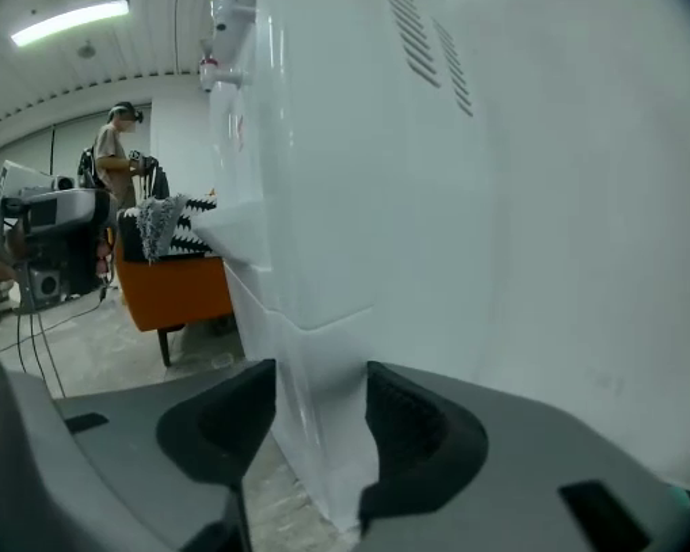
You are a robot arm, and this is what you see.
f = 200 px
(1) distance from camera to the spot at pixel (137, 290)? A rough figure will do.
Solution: 46 cm.
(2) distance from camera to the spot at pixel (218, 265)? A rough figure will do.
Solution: 59 cm.
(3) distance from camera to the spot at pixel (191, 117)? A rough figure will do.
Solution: 190 cm.
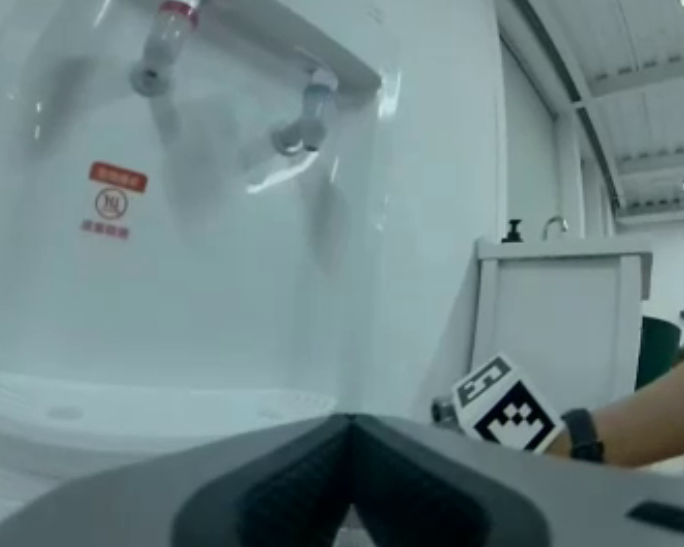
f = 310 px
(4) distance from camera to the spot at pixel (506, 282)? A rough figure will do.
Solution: 89 cm.
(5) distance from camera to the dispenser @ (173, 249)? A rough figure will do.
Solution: 19 cm.
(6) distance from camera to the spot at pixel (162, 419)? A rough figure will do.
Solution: 14 cm.
